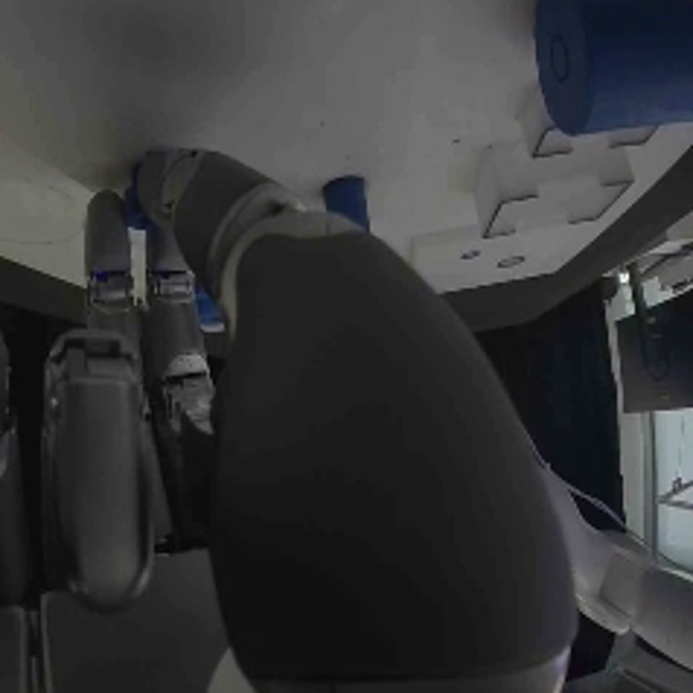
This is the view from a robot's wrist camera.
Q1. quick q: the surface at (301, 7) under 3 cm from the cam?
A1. no

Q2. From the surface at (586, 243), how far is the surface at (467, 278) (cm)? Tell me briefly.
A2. It comes to 11.0 cm.

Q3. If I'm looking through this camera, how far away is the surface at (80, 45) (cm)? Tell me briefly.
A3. It's about 5.9 cm away.

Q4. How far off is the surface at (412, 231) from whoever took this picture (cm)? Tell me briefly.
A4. Roughly 23.4 cm.

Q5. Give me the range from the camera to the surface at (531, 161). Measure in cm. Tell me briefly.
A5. It's 14.5 cm away.

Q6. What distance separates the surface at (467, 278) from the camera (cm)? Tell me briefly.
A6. Close to 35.0 cm.

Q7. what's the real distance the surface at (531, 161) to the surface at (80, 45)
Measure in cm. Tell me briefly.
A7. Best guess: 15.5 cm.

